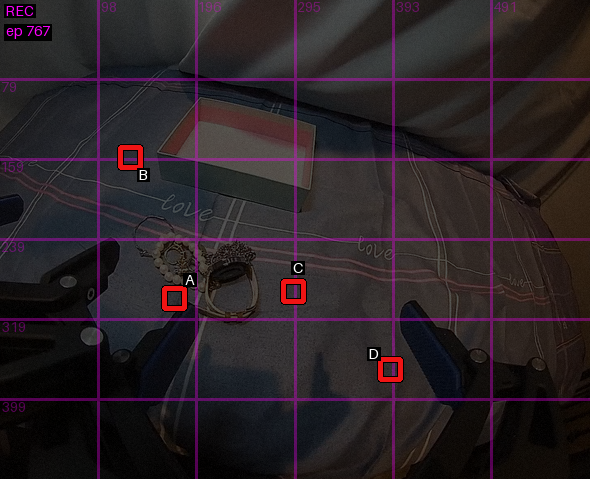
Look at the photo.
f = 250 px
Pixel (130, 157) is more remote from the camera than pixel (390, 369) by 0.071 m.
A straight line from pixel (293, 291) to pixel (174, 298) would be 0.126 m long.
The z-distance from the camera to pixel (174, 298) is 0.224 m.
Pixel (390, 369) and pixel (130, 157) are 0.440 m apart.
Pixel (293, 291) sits 0.266 m from the camera.
